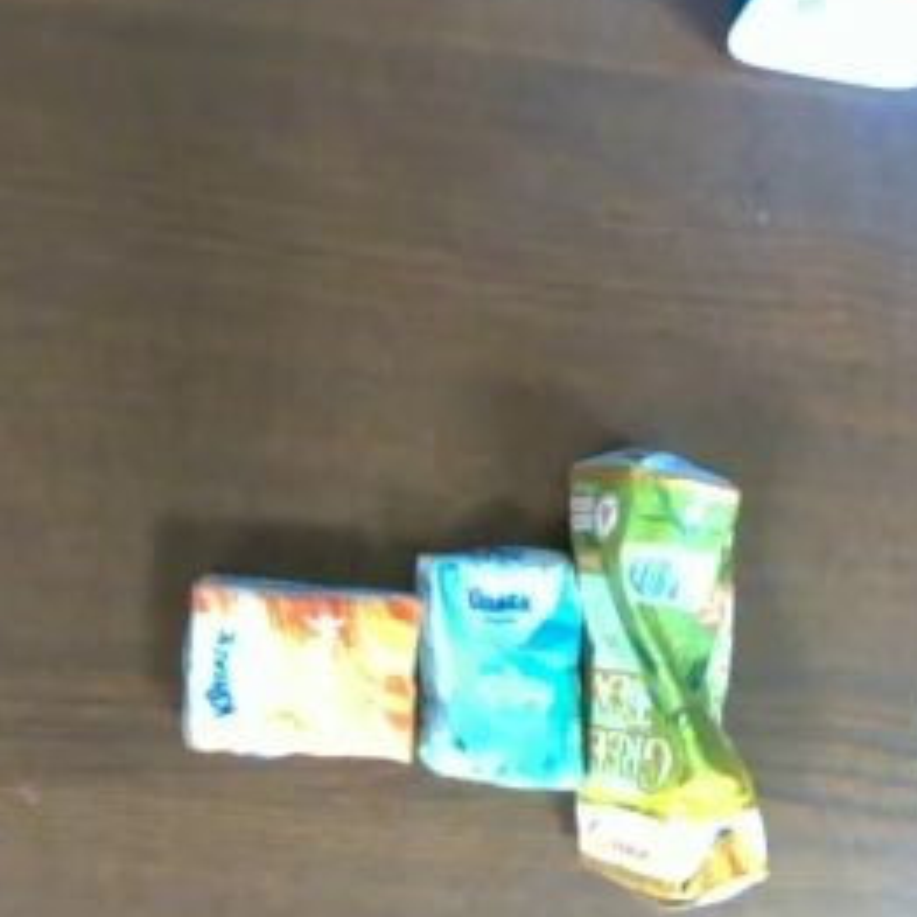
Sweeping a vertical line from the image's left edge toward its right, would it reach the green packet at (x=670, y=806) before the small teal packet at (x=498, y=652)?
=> no
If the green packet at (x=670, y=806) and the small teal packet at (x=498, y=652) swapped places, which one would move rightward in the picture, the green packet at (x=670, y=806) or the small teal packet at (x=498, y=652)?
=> the small teal packet
